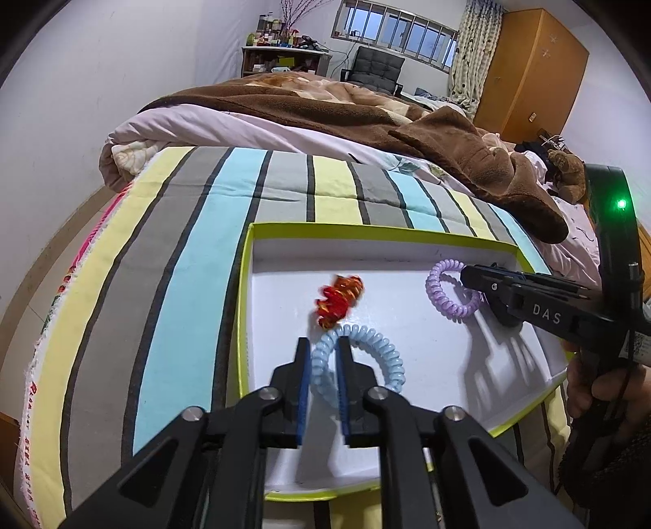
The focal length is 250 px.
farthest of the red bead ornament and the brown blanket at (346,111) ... The brown blanket
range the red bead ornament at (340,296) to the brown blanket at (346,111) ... 61.1 cm
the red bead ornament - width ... 2.0 cm
